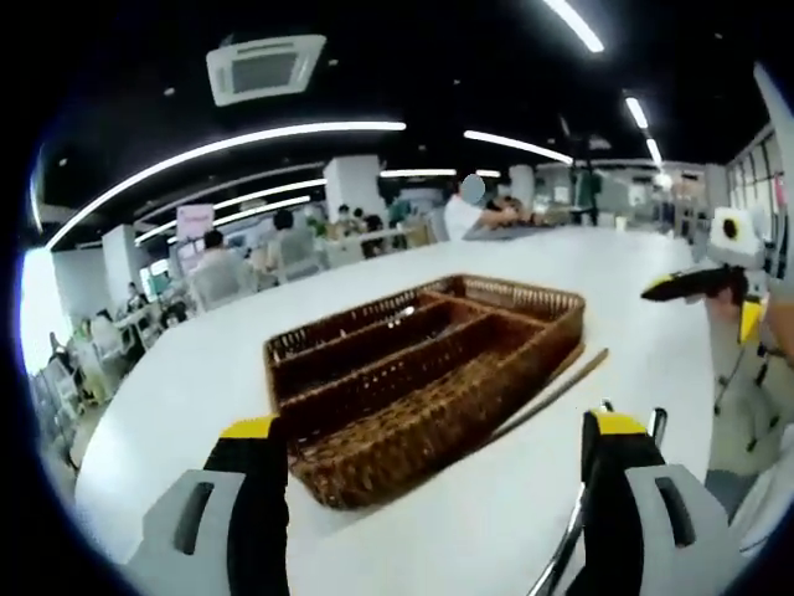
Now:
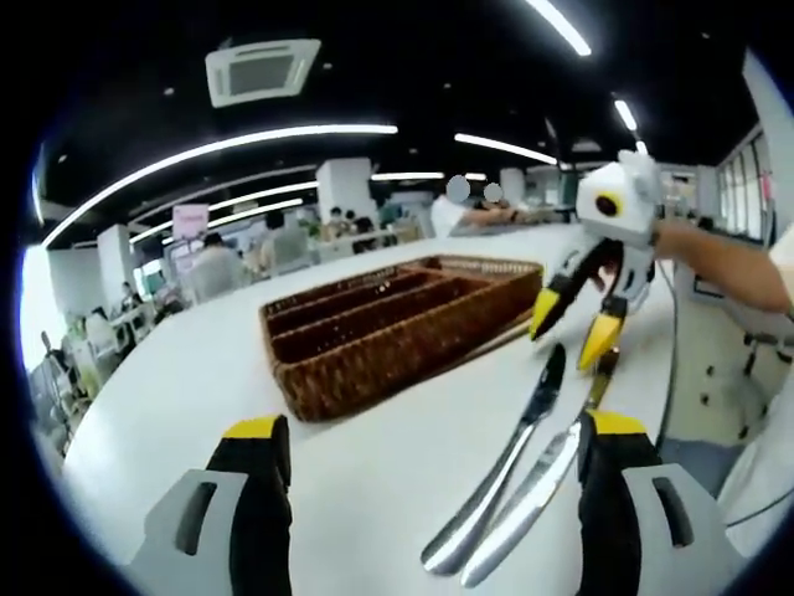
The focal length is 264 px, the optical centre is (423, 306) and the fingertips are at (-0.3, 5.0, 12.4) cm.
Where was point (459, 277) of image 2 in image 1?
[493, 313]
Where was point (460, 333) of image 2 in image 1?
[505, 393]
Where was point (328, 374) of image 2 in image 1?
[356, 470]
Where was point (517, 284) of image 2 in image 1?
[563, 326]
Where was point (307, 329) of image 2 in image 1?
[321, 392]
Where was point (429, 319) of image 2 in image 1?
[473, 390]
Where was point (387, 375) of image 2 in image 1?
[424, 453]
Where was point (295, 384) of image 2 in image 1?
[317, 482]
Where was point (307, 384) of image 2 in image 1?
[331, 482]
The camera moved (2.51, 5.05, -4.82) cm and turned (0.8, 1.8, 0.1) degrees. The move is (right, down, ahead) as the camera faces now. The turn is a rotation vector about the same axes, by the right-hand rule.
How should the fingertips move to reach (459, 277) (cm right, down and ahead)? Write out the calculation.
In image 1: (493, 313)
Lens distortion: small
Without the rotation = (493, 313) rotated by (-0.8, -1.8, -0.1) degrees = (484, 317)
Parallax in y = 317 - 277 = 40 px
Pixels from centre = 317 - 306 = 11 px
Depth = (focal length * move down - pixels from centre * move ahead) / parallax = (264 * 5.05 - 11 * (-4.82)) / 40 = (1333.2 - (-53.02)) / 40 = 1386.22 / 40 = 34.7 cm
Right of the camera = (x - centre x) * depth / focal length = (459 - 423) * 34.7 / 264 = 4.7 cm
Down from the camera = (y - centre y) * depth / focal length = (277 - 306) * 34.7 / 264 = -3.8 cm
Offset = (right, down, depth) - fingertips = (4.7, -3.8, 34.7) - (-0.3, 5.0, 12.4) = (5.0, -8.8, 22.3) cm
If I closed now, would that point be between the fingertips? no
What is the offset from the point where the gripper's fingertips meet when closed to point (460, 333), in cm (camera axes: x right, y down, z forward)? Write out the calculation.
In image 1: (505, 393)
Lens distortion: too large to triangulate
Depth ~ 25.1 cm
Right of the camera = (x - centre x) * depth / focal length = (460 - 423) * 25.1 / 264 = 3.5 cm
Down from the camera = (y - centre y) * depth / focal length = (333 - 306) * 25.1 / 264 = 2.6 cm
Offset = (right, down, depth) - fingertips = (3.5, 2.6, 25.1) - (-0.3, 5.0, 12.4) = (3.8, -2.4, 12.7) cm
If I closed now, would that point be between the fingertips? no
